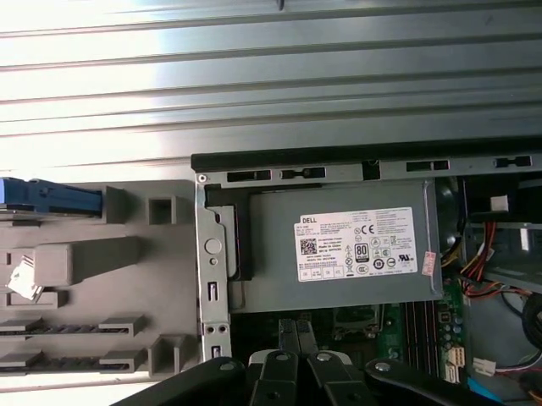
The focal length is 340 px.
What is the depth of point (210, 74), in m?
0.382
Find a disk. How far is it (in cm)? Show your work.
Position in the image: (52, 196)
Edge pixels: (50, 213), (52, 182)
Span in pixels = √((52 − 50)² + (213 − 182)²) = 31 px
Physical span ≈ 2.4 cm
Depth = focal length × physical span ÷ span in pixels = 340 × 2.4 ÷ 31 = 26.3 cm
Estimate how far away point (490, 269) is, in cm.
33.8
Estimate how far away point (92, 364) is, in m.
0.348
